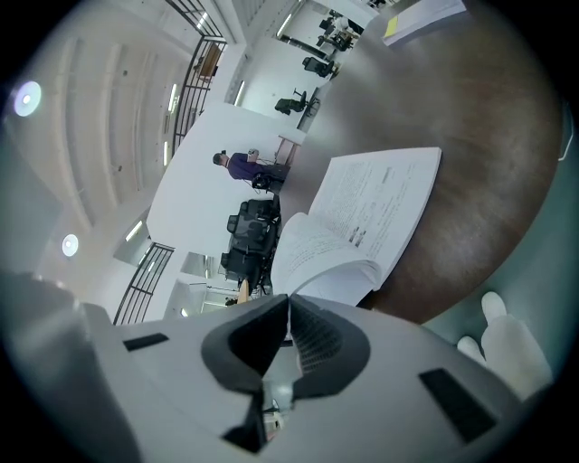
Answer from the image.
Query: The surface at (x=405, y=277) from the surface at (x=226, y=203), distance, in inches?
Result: 121.4 inches
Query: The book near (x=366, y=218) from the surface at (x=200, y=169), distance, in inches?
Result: 119.5 inches
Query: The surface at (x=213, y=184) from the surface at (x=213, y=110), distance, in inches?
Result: 55.5 inches
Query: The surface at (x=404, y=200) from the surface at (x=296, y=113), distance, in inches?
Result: 203.4 inches
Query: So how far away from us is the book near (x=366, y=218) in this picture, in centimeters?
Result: That's 19.3 centimeters.
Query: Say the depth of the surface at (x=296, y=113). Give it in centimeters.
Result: Depth: 369.3 centimeters.
